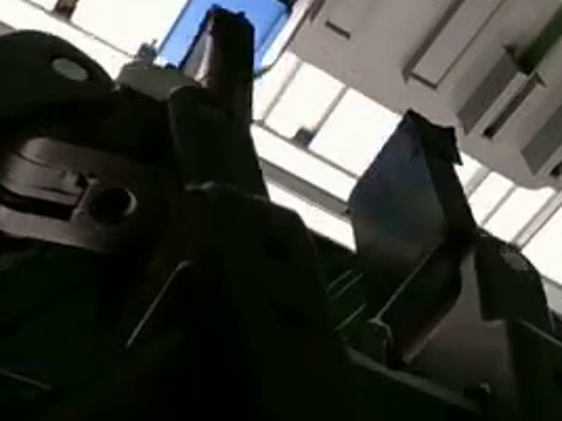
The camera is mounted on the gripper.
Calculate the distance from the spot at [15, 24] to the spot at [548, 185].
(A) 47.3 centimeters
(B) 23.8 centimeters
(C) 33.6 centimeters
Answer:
(B) 23.8 centimeters
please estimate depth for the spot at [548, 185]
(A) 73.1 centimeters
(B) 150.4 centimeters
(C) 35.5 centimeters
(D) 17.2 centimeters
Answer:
(C) 35.5 centimeters
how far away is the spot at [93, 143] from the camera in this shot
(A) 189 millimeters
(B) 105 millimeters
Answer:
(B) 105 millimeters
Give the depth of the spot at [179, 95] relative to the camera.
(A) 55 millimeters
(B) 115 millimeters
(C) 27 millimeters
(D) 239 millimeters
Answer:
(B) 115 millimeters
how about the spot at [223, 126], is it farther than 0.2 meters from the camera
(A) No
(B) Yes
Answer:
(A) No
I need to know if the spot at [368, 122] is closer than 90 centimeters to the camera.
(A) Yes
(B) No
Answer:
(A) Yes
